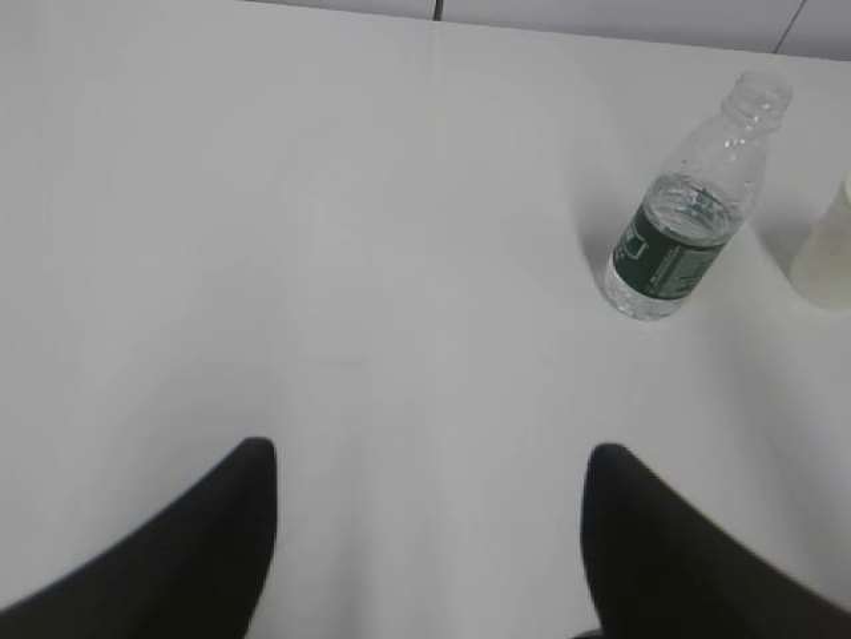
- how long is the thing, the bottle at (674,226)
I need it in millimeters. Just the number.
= 163
